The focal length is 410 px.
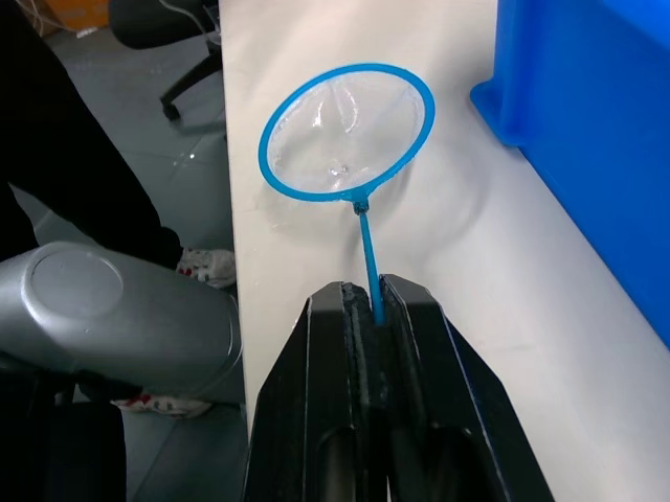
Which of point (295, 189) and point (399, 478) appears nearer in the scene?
point (399, 478)

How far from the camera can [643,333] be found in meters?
0.135

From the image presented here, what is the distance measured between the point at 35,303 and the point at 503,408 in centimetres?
29.0

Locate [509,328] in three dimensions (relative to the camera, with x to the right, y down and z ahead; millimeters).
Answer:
(62, 29, 146)

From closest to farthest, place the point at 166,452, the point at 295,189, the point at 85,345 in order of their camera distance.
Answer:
the point at 295,189 → the point at 85,345 → the point at 166,452

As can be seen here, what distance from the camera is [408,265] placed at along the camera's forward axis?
0.170 meters

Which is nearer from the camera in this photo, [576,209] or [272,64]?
[576,209]

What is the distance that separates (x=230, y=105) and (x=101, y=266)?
150mm

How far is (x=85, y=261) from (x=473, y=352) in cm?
30.0

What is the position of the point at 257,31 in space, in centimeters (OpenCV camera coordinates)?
(-6.3, -17.5, 33.0)

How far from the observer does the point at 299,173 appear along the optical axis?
0.553 feet

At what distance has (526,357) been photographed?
0.139m

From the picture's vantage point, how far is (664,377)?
12.8 cm

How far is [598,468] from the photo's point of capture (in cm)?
12.0

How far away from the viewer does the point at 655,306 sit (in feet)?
0.428

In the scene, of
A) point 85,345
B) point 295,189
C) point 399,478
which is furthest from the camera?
point 85,345

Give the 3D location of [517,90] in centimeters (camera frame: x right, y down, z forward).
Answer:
(7.4, -6.3, 16.4)

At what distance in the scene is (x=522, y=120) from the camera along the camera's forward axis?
6.81 inches

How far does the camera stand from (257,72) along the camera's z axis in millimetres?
294

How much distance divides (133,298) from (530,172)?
272mm

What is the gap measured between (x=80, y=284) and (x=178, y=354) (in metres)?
0.090

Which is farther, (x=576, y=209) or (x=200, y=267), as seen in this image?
(x=200, y=267)

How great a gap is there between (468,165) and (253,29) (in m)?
0.239
